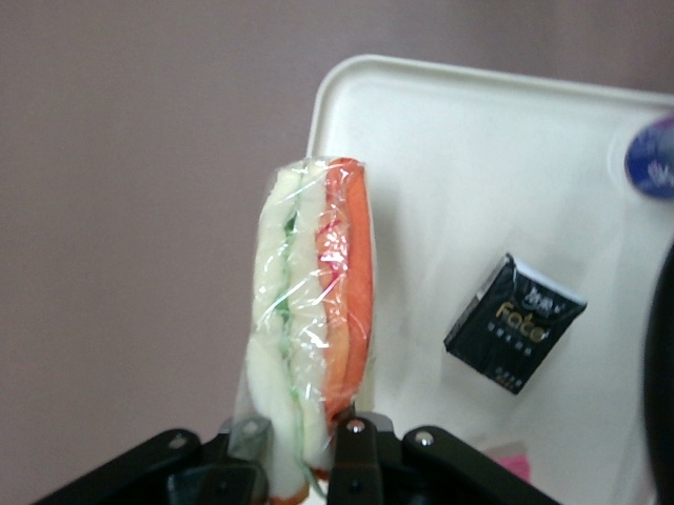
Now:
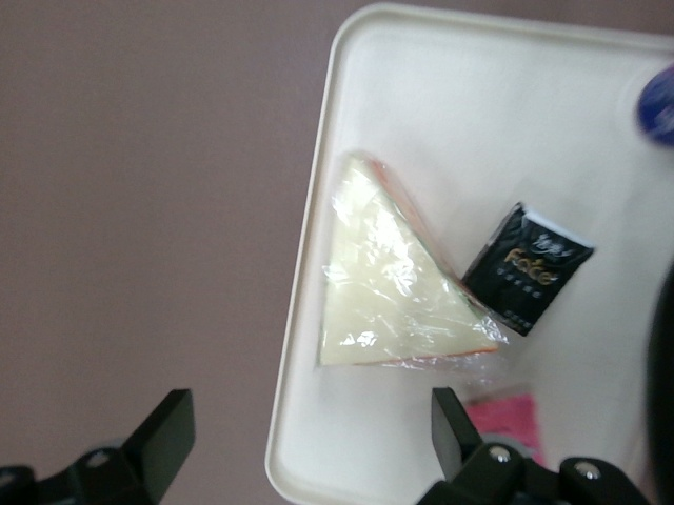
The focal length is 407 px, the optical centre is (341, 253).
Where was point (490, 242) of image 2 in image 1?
[479, 295]
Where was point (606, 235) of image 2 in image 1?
[597, 289]
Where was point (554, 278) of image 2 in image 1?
[546, 334]
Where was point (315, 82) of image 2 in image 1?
[301, 128]
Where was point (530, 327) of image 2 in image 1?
[522, 385]
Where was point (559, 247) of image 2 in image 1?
[550, 302]
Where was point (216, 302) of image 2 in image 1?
[195, 349]
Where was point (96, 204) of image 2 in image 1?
[75, 245]
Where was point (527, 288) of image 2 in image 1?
[518, 345]
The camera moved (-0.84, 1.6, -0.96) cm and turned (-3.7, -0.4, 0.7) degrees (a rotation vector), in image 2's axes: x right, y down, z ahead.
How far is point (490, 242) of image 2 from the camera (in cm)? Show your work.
Match in image 1: (479, 295)
Lens distortion: small
Without the rotation = (479, 295) rotated by (3.7, 0.4, -0.7) degrees = (482, 267)
Parallax in y = 267 - 242 = 25 px
Pixels from centre = 267 - 253 = 14 px
Depth = (focal length * move down - pixels from centre * move ahead) / parallax = (407 * 1.6 - 14 * (-0.96)) / 25 = (651.2 - (-13.44)) / 25 = 664.64 / 25 = 26.6 cm
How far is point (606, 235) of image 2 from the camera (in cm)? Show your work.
Match in image 1: (597, 289)
Lens distortion: small
Without the rotation = (597, 289) rotated by (3.7, 0.4, -0.7) degrees = (600, 260)
Parallax in y = 260 - 235 = 25 px
Pixels from centre = 260 - 253 = 7 px
Depth = (focal length * move down - pixels from centre * move ahead) / parallax = (407 * 1.6 - 7 * (-0.96)) / 25 = (651.2 - (-6.72)) / 25 = 657.92 / 25 = 26.3 cm
